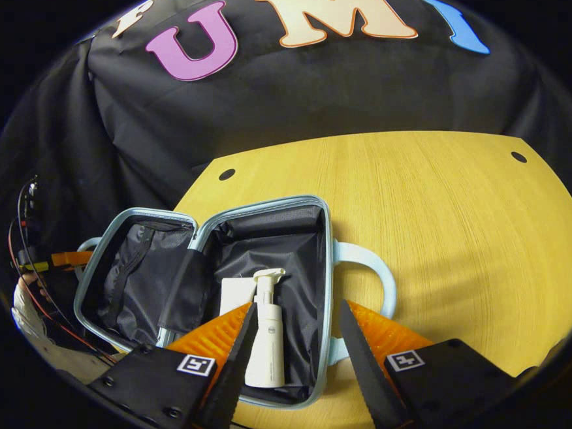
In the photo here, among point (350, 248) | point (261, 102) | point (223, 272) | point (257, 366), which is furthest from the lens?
point (261, 102)

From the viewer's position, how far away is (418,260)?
0.26 m

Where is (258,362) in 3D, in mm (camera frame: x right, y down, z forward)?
(-35, 198, 188)

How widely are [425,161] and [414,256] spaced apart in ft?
0.95

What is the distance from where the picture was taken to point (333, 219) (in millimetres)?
373

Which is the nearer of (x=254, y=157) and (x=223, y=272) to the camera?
(x=223, y=272)

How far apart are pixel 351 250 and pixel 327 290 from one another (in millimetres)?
82

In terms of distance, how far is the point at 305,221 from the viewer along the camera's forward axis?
1.025 feet

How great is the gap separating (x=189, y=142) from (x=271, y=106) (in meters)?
0.34

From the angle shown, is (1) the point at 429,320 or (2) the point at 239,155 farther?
(2) the point at 239,155

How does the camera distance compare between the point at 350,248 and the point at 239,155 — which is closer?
the point at 350,248

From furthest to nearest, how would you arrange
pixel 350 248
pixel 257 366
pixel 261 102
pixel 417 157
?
1. pixel 261 102
2. pixel 417 157
3. pixel 350 248
4. pixel 257 366

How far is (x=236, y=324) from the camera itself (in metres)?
0.11

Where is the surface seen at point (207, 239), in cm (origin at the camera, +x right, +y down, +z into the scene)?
(-13.7, 4.9, 34.1)

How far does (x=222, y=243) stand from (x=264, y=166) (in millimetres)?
313

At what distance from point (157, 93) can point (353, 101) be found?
0.65 m

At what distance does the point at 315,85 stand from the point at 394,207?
436 millimetres

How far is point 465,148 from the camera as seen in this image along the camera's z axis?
0.39 metres

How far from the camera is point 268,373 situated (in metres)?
0.18

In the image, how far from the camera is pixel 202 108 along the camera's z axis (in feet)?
1.89

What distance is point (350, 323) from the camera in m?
0.11

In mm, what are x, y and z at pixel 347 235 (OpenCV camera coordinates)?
(104, 40, 338)

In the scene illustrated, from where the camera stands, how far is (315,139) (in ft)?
2.05
